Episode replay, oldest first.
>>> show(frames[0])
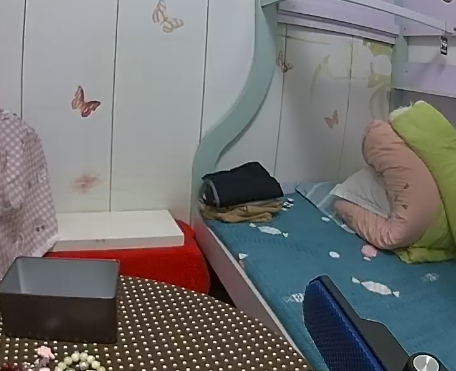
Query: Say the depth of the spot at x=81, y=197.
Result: 5.4 feet
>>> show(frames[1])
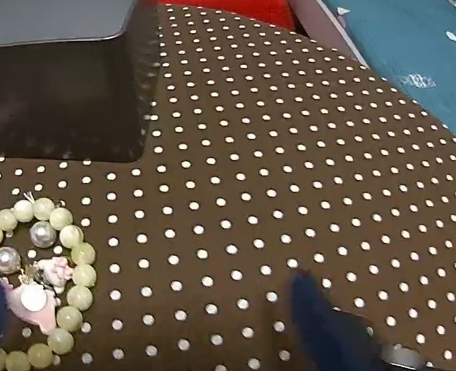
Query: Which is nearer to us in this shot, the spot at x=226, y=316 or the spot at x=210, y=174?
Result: the spot at x=226, y=316
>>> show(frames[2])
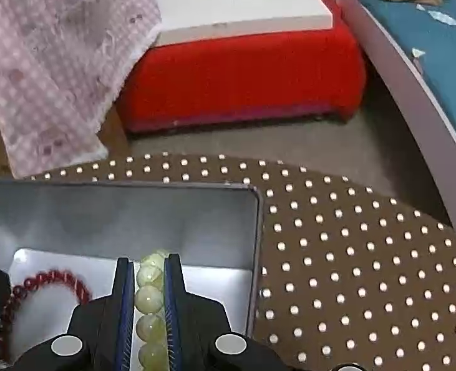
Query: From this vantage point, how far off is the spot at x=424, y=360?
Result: 0.5 feet
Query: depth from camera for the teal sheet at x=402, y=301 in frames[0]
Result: 3.5 feet
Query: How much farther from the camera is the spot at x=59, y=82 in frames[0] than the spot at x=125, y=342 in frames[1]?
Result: 4.4 feet
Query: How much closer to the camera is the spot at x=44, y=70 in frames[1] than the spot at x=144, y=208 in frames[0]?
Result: 5.4 feet
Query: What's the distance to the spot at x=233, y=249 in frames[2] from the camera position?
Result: 0.6 feet
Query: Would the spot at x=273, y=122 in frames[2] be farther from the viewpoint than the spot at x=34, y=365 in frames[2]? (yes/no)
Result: yes
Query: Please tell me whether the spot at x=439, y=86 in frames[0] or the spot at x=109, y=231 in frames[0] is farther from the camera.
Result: the spot at x=439, y=86 in frames[0]
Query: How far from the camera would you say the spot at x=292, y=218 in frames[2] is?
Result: 0.7 feet
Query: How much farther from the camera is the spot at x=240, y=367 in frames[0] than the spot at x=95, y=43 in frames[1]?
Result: 0.9 feet
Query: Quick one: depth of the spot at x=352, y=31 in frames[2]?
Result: 3.8 feet
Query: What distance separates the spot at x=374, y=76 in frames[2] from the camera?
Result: 4.4 feet
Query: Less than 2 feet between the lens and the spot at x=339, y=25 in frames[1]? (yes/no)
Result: no
